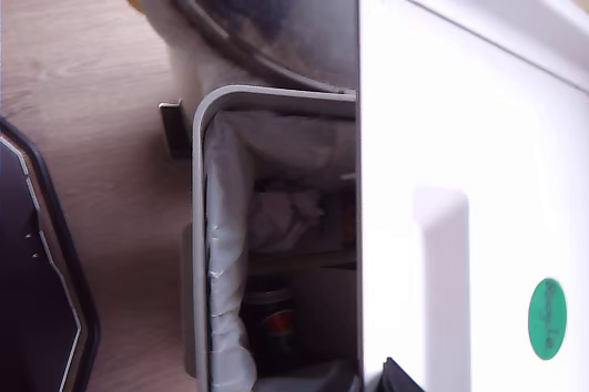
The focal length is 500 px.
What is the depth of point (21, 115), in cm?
83.1
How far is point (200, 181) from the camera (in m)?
0.28
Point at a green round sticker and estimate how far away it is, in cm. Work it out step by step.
Position in the image: (546, 318)
Endpoints: (547, 278), (547, 359)
Apparent size = 359 - 278 = 81 px
Actual size ≈ 3.3 cm
Depth = focal length · actual size / apparent size = 500 · 3.3 / 81 = 20.4 cm
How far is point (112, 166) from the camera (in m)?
0.88
